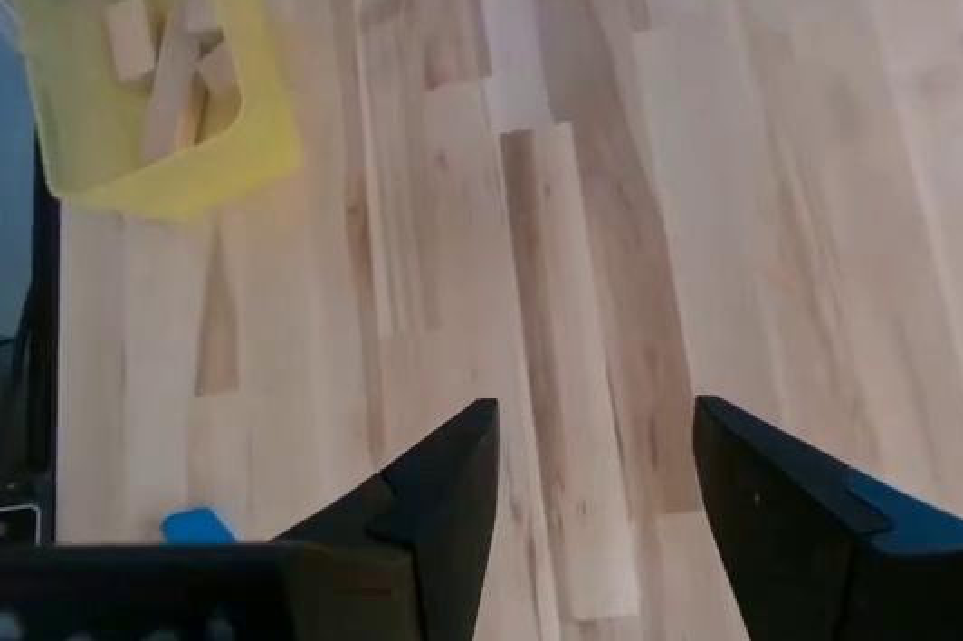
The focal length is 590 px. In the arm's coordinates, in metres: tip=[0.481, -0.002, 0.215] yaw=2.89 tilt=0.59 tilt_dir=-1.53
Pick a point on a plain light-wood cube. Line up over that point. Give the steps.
Plain light-wood cube: pixel (140, 67)
Where the gripper would land: (644, 434)
Offset right in the picture ≈ -0.327 m
Offset up in the picture ≈ 0.243 m
Picture right, in the arm's axes = (cos(yaw), sin(yaw)) = (cos(2.89), sin(2.89)) = (-0.969, 0.249)
Picture up, in the arm's axes = (-sin(yaw), cos(yaw)) = (-0.249, -0.969)
Move = offset right × picture right + offset up × picture up = -0.327 × (-0.969, 0.249) + 0.243 × (-0.249, -0.969) = (0.256, -0.317) m
Goal = tip + move = (0.481, -0.002) + (0.256, -0.317) = (0.737, -0.319) m
Length of the move = √(0.256² + (-0.317)²) = 0.407 m
Lined up before the move (within 0.02 m)? 0.407 ≥ 0.02, so no
